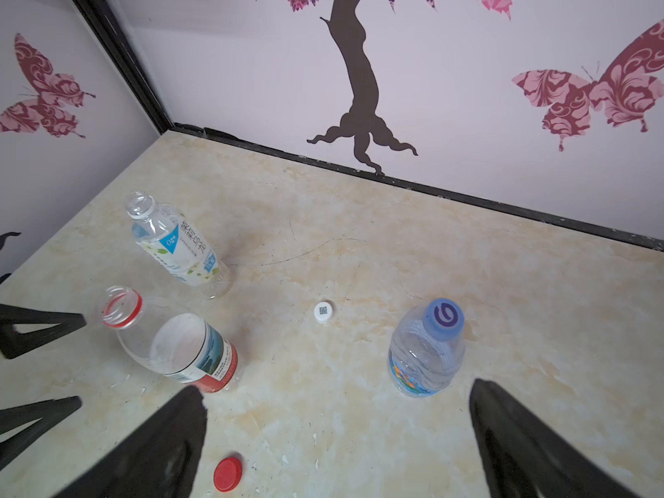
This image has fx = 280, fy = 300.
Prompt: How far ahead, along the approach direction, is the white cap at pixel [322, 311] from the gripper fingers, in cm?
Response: 28.3 centimeters

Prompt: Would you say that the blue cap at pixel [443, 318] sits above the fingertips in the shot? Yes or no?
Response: yes

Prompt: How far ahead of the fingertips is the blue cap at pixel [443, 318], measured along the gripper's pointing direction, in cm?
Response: 11.8 centimeters

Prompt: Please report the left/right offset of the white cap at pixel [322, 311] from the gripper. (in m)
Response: left: 0.028 meters

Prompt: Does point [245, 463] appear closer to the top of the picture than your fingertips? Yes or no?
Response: no

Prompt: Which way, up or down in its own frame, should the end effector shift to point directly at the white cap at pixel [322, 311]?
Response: down

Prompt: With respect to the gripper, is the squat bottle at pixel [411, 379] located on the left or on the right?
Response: right

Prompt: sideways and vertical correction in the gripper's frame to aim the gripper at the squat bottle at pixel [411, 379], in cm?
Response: right: 8.0 centimeters, down: 18.4 centimeters

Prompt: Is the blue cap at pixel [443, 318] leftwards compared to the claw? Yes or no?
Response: no

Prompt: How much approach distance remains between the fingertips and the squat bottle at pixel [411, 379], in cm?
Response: 15.3 centimeters

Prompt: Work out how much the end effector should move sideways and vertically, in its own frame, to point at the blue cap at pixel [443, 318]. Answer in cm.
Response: right: 8.5 centimeters, down: 7.0 centimeters

